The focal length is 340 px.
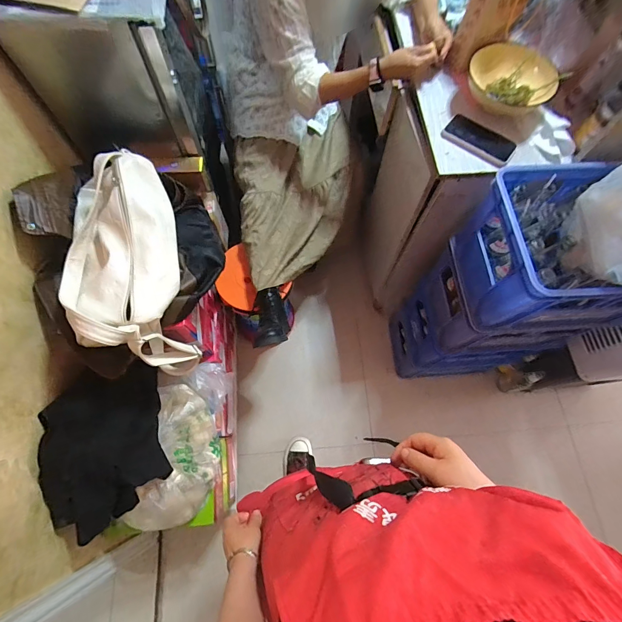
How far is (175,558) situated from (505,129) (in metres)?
1.57

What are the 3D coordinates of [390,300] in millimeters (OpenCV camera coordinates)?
(299, -41, 1263)

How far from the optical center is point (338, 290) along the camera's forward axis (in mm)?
1469

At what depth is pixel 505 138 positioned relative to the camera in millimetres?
745

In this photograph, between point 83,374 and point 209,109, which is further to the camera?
point 209,109

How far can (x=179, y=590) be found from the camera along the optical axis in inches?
43.37

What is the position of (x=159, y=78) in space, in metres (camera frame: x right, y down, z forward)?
(-0.308, -0.472, 0.682)

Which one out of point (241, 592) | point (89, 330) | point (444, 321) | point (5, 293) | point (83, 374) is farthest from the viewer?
point (444, 321)

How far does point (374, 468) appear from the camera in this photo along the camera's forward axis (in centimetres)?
46.4

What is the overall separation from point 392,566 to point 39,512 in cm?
76.2

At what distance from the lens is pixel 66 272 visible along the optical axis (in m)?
0.65

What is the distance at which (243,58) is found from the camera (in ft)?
3.27

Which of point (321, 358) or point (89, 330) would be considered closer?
point (89, 330)

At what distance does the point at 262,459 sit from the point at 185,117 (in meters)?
1.14

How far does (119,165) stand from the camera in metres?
0.65

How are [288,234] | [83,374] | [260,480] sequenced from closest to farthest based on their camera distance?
[83,374] < [288,234] < [260,480]

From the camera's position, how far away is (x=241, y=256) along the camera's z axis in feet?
3.48

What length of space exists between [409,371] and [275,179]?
2.699 feet

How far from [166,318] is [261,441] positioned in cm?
76.5

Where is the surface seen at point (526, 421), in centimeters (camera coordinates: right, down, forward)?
(82.1, 42.1, 128.2)

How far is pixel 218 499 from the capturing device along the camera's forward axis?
927 millimetres

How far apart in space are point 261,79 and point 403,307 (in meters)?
0.86

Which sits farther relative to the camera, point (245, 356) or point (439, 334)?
point (245, 356)
